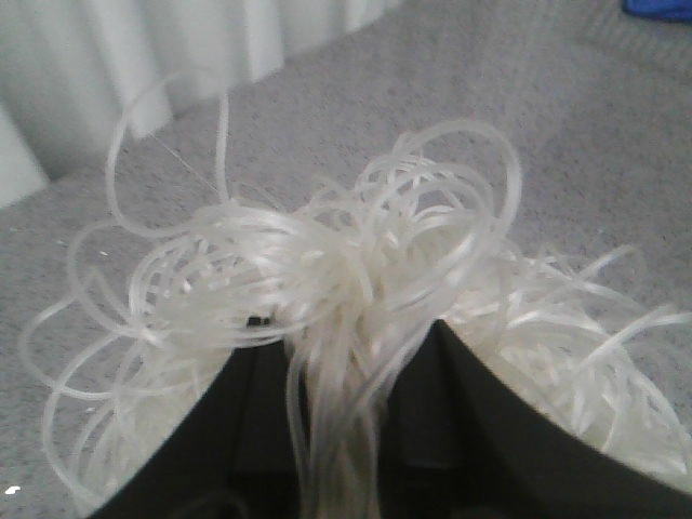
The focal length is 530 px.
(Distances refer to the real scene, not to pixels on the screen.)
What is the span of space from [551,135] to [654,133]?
9.5 cm

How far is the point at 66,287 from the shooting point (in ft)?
1.241

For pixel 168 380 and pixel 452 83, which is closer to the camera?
pixel 168 380

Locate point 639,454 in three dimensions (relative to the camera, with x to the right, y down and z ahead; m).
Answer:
(0.123, 0.092, 0.224)

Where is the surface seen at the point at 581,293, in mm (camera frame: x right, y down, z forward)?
(165, 41, 376)

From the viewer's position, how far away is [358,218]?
0.434 ft

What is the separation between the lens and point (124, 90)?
0.450m

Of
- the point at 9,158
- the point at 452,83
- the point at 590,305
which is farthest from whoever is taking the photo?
the point at 452,83

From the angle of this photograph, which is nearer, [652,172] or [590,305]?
[590,305]

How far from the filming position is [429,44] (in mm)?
590

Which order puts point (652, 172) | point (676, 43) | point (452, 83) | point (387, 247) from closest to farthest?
point (387, 247), point (652, 172), point (452, 83), point (676, 43)

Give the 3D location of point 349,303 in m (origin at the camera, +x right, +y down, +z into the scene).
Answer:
(0.001, 0.014, 0.111)

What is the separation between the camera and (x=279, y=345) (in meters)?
0.101

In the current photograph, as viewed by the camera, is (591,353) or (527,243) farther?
(527,243)

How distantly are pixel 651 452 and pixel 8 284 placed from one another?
0.407 metres

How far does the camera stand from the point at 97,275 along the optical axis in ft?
1.262

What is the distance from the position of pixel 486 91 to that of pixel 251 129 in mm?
236

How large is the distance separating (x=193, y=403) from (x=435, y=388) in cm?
9.0

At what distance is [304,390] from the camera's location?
95 mm

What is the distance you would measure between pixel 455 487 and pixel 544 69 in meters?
0.558

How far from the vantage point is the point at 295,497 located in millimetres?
74

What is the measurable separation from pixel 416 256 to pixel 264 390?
54 millimetres

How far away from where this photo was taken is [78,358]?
0.338 m
